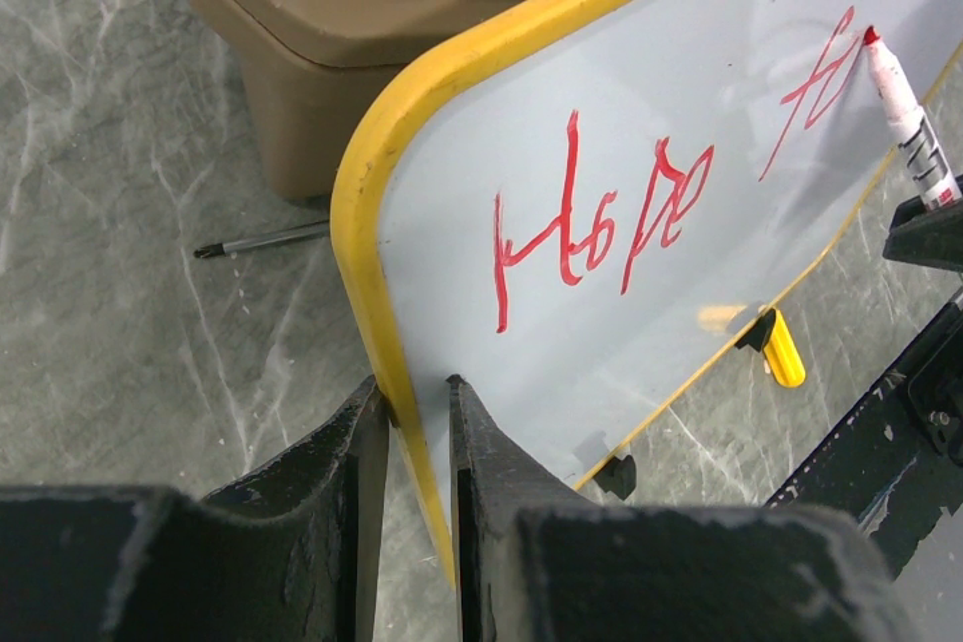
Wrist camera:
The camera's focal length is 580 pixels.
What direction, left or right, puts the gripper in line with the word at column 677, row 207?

Right, as far as I can tell.

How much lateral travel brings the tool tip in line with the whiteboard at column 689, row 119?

2.6 inches to the right, roughly.

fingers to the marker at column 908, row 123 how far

Looks like 7.5 inches.

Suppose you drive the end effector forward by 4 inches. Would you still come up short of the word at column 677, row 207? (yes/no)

No

